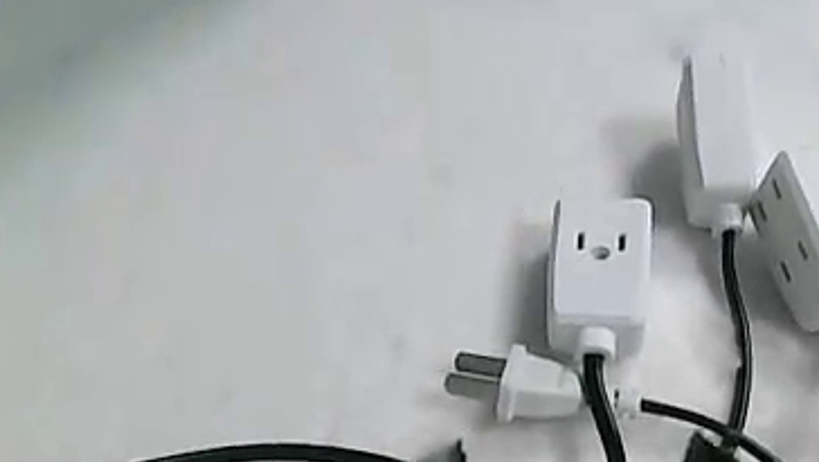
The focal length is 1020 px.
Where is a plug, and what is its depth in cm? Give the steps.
Pixel: (601, 237)
Edges: (547, 279), (646, 279)
Span in pixels = 646 − 547 = 99 px
Actual span ≈ 2.6 cm
Depth = focal length × actual span ÷ span in pixels = 1020 × 2.6 ÷ 99 = 26.8 cm
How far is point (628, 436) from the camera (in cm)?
25.1
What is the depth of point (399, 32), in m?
0.319
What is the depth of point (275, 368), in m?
0.259
